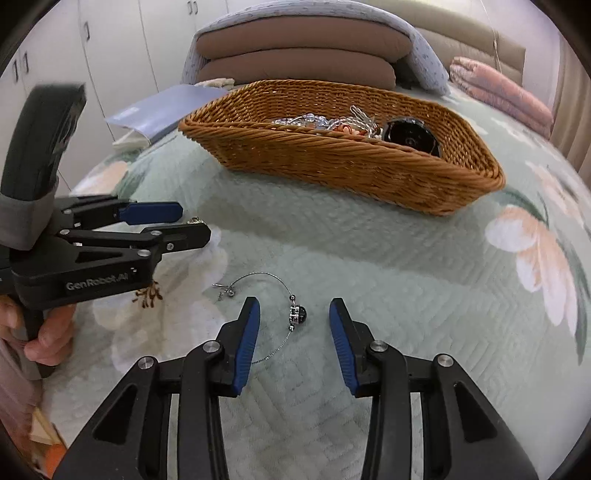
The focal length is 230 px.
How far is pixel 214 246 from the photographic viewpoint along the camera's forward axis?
0.525 ft

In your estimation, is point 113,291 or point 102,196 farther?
point 102,196

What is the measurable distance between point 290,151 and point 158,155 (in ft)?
0.77

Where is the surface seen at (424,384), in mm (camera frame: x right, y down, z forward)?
(48, 51, 62)

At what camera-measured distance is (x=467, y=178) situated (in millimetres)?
107

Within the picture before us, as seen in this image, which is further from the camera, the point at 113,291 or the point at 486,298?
the point at 486,298

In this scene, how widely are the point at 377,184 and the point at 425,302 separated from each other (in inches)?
3.69

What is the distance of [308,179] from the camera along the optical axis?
0.19m

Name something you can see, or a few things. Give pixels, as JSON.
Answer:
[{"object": "thin silver wire bracelet", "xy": [291, 314]}]

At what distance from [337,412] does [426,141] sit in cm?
21.6

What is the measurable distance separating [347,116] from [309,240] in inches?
7.67

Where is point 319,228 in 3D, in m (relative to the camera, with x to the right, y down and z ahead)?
(0.018, -0.013, 0.163)

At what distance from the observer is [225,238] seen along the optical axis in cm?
16.4

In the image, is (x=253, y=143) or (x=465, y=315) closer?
(x=465, y=315)

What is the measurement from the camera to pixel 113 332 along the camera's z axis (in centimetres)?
11.7

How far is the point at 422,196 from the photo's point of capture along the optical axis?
0.487 ft

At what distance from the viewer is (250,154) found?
18.3 cm

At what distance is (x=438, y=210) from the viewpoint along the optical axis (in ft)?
0.51
